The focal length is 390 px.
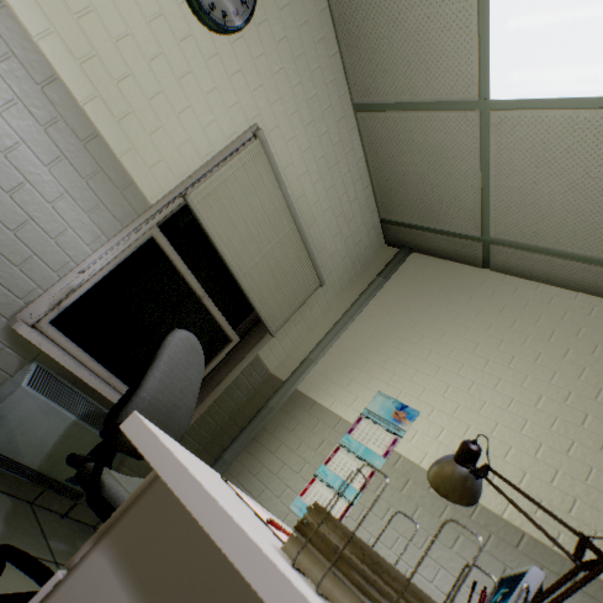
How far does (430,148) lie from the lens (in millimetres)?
2844

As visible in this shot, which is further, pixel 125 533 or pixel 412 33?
pixel 412 33

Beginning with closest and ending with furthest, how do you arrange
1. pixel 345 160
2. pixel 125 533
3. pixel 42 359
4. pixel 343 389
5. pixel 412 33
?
pixel 125 533 → pixel 42 359 → pixel 412 33 → pixel 343 389 → pixel 345 160

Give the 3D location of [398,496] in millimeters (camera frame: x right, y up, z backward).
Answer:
(583, -1172, -2259)

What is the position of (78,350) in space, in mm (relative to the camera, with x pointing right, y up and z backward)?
(-1275, -291, -2245)

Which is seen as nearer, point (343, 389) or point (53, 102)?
point (53, 102)

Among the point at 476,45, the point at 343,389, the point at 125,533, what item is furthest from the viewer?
the point at 343,389

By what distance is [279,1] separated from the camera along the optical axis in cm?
243

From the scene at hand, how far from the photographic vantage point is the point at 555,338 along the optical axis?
8.63 feet

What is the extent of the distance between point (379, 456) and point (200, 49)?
99.8 inches

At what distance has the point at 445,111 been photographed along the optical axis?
2.60 metres

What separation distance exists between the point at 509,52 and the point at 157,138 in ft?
6.15

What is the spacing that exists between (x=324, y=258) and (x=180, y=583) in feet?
9.49

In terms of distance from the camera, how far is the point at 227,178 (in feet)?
7.98

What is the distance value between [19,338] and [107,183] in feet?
2.89

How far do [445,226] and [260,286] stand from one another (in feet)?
5.17

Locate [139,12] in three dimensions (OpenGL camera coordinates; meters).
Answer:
(-0.74, 1.31, -1.95)

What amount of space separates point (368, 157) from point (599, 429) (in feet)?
8.09

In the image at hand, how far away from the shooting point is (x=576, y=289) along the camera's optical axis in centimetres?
281

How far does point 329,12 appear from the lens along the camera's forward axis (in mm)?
2698

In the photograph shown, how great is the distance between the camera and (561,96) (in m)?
2.12

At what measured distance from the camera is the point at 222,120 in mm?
2376

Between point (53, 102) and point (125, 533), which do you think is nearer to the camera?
point (125, 533)
